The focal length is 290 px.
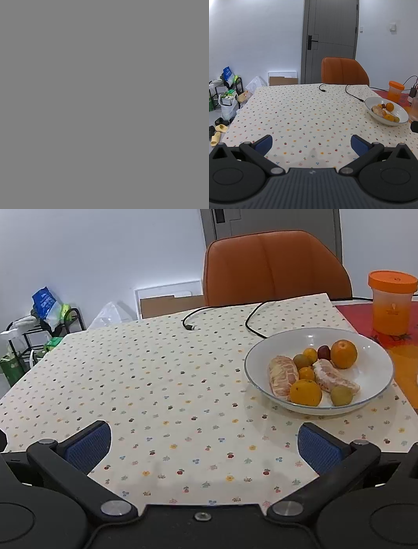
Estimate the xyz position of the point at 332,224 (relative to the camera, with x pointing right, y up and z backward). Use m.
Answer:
(0.801, 0.972, -1.567)

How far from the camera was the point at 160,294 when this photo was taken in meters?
1.87

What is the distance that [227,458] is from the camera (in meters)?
0.31

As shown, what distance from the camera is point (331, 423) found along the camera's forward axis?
0.32m

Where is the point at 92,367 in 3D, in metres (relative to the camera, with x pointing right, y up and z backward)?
(-0.231, 0.020, -0.547)

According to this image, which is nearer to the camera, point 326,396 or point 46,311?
point 326,396

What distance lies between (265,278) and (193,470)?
68.5cm

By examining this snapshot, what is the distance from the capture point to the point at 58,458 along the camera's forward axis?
77mm

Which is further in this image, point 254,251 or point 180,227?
point 180,227

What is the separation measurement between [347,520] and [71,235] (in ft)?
7.07

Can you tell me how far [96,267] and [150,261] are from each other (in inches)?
15.57

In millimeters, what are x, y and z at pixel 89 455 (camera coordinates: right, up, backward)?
(-48, -32, -111)

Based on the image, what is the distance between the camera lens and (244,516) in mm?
58

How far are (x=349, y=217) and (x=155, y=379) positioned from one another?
1.60m

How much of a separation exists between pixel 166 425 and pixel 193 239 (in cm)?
162.8

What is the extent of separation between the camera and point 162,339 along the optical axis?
60.4cm

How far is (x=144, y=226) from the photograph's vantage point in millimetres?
1659

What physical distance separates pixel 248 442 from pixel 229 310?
429 mm

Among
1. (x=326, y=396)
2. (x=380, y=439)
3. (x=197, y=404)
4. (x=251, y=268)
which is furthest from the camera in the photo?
(x=251, y=268)

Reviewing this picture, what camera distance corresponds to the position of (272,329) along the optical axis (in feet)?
1.81

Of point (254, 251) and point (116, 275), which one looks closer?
point (254, 251)

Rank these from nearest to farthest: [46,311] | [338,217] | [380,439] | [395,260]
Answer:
[380,439], [395,260], [338,217], [46,311]

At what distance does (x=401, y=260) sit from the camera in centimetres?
99.1
